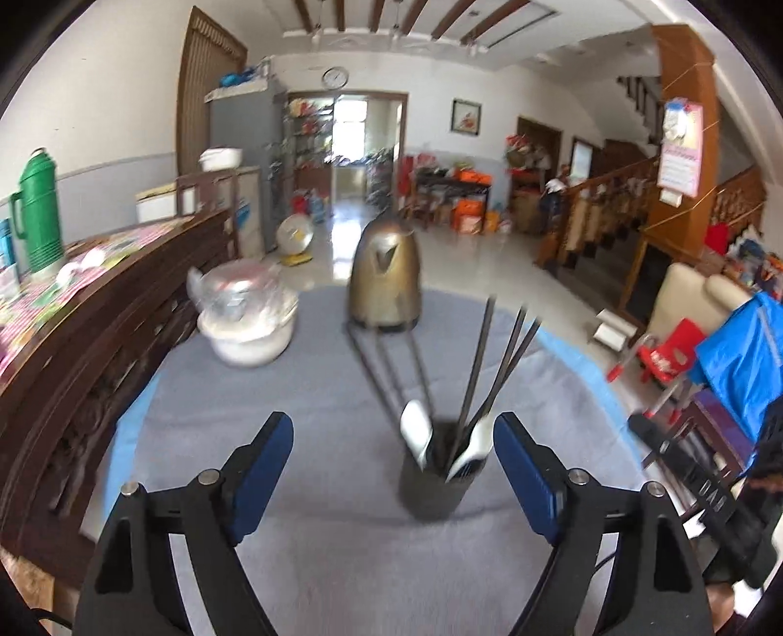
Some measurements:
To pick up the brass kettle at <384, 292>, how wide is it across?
approx. 11.6 centimetres

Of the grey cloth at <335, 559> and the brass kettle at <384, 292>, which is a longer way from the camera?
the brass kettle

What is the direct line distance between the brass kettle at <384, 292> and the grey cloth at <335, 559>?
approx. 40.0 centimetres

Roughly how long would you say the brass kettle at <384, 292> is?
approx. 20.3 centimetres

